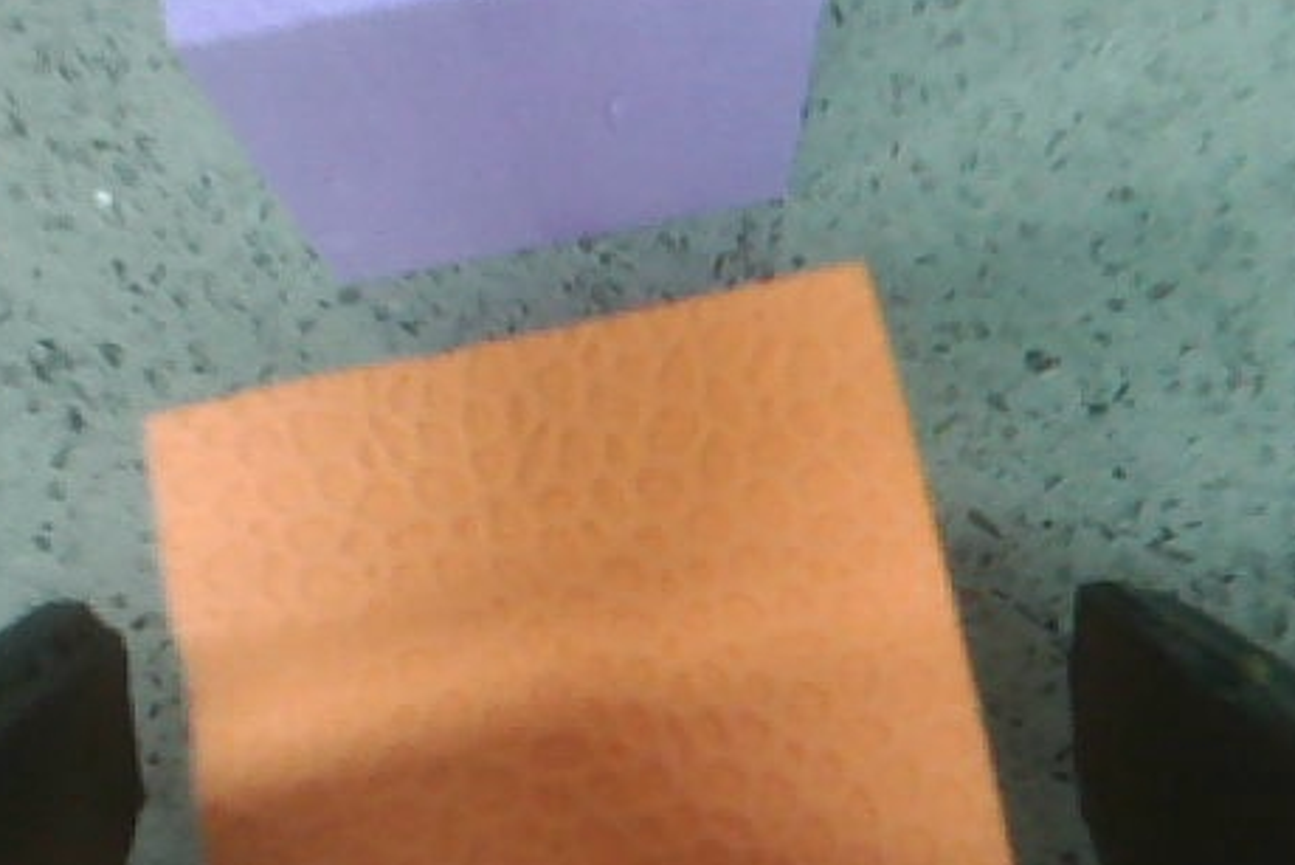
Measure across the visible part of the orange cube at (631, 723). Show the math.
Actual size ≈ 5.8 cm
Edges: (202, 814), (963, 653)
Apparent size = √((963 - 202)² + (814 - 653)²) = 778 px
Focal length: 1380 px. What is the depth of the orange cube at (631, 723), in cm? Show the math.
Depth = focal length · actual size / apparent size = 1380 · 5.8 / 778 = 10.3 cm
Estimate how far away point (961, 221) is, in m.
0.177
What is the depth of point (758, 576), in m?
0.105
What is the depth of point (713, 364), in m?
0.111
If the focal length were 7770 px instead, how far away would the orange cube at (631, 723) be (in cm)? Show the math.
Depth = focal length · actual size / apparent size = 7770 · 5.8 / 778 = 57.9 cm
